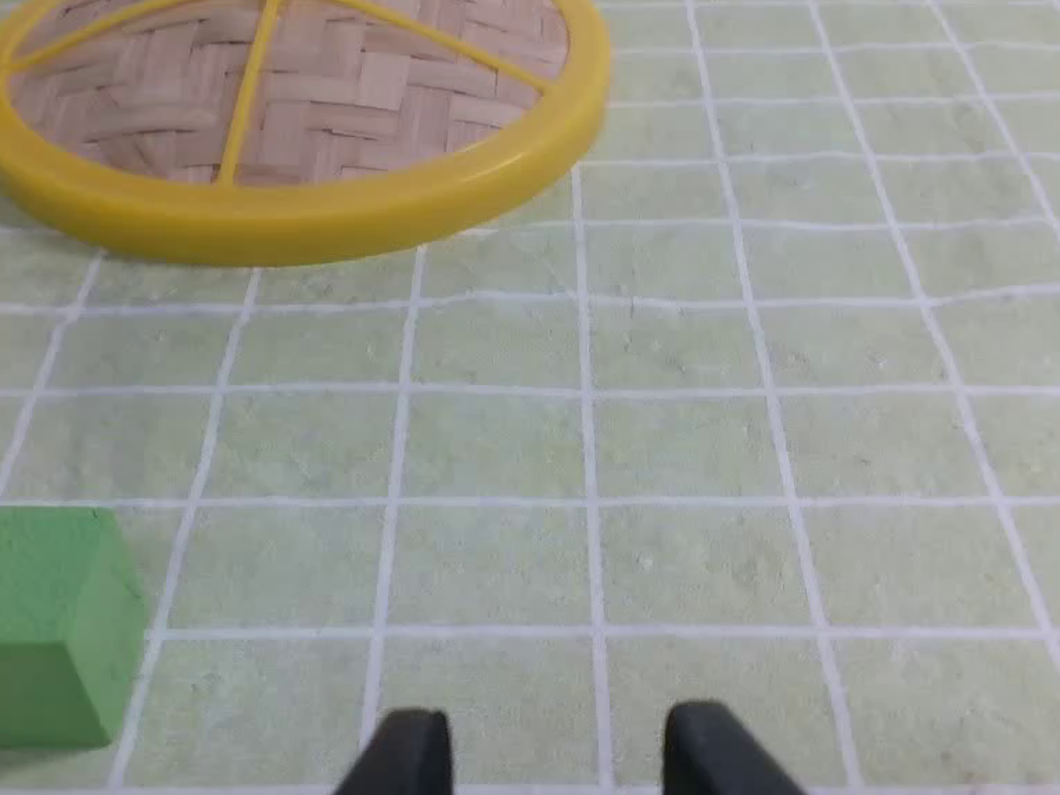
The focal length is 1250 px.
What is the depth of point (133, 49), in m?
0.39
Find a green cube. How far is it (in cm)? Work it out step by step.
Location: (7, 625)
Edge pixels: (18, 506), (18, 748)
Size in the image = 748 - 506 = 242 px
Actual size ≈ 4.6 cm
Depth = focal length * actual size / size in the image = 1250 * 4.6 / 242 = 23.8 cm
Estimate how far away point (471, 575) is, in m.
0.27
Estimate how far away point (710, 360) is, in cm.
32.3
